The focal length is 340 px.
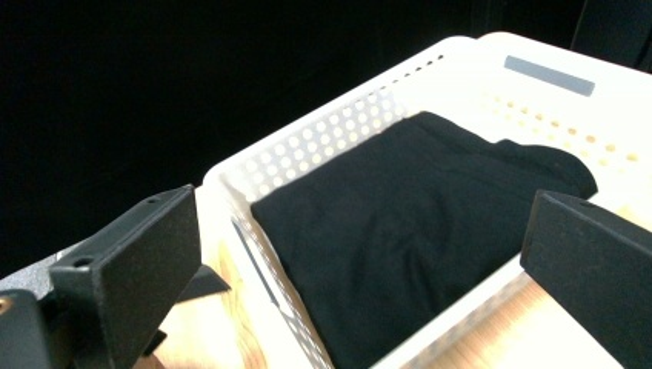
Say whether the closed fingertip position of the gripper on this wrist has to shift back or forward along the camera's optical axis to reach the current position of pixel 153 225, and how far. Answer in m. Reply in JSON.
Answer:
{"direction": "back", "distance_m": 0.041}

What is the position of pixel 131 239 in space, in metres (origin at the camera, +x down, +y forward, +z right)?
(0.011, 0.065, -0.038)

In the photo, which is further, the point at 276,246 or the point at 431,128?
the point at 431,128

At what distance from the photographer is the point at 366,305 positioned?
0.204 metres

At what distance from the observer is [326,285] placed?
22.3 centimetres

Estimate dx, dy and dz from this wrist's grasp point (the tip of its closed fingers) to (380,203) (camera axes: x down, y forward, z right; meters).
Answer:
(0.009, 0.160, 0.036)

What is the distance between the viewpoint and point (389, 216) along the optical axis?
0.258m

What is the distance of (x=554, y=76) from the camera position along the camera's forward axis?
0.902ft

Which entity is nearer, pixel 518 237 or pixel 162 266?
pixel 162 266

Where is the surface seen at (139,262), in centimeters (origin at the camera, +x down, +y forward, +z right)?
(1.6, 6.7, -3.8)

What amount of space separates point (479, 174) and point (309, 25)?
892 millimetres

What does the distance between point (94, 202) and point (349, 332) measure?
111.5 centimetres

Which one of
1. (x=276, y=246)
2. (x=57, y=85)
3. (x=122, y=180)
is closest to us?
(x=276, y=246)

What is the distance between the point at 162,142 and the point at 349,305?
3.192ft

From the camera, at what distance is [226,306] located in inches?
11.42

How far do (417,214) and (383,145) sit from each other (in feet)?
0.329

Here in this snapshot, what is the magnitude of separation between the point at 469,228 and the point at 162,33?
0.905 metres

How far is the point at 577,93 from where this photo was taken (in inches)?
10.42

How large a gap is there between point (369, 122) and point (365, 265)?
0.168 m

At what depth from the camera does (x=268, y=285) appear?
0.695ft

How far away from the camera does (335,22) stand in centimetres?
102.2

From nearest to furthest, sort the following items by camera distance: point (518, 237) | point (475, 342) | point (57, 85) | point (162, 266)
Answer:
point (162, 266), point (518, 237), point (475, 342), point (57, 85)

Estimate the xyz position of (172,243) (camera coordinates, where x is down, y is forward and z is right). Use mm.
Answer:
(14, 81, -37)

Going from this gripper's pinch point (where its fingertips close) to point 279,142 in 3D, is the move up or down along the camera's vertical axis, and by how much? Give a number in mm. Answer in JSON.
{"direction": "up", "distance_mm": 45}

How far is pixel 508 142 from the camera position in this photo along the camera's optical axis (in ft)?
0.869

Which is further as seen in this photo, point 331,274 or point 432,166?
point 432,166

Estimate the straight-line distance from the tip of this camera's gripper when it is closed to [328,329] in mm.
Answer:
122
